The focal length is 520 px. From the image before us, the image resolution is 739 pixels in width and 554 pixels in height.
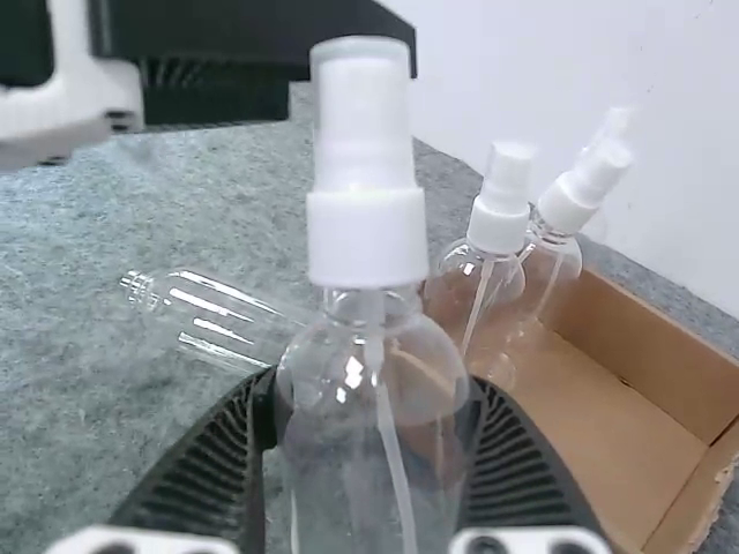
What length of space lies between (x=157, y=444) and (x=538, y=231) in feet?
0.666

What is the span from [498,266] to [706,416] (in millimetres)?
188

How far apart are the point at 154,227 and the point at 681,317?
1.351 ft

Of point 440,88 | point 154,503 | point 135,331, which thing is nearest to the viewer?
point 154,503

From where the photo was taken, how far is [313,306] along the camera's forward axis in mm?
335

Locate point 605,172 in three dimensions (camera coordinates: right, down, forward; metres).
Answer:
(0.094, -0.044, 0.218)

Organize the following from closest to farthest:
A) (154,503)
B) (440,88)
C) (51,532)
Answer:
(154,503), (51,532), (440,88)

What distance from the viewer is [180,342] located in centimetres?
28.7

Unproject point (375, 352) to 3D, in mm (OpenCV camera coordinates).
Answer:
(-1, 14, 101)

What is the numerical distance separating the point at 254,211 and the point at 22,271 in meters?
0.157

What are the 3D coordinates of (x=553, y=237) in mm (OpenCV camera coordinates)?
(81, -19, 245)

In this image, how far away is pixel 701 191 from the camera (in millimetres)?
430

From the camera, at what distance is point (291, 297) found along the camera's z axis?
0.336m

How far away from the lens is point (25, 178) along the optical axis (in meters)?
0.373

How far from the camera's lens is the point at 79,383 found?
0.254 metres

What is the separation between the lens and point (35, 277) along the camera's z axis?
0.986 feet

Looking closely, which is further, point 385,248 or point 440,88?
point 440,88

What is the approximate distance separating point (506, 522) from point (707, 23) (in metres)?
0.448

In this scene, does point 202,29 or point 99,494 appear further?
point 99,494

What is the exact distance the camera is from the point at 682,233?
0.449m

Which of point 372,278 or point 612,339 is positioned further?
point 612,339

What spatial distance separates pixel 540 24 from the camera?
18.63 inches

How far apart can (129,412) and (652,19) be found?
46.3cm
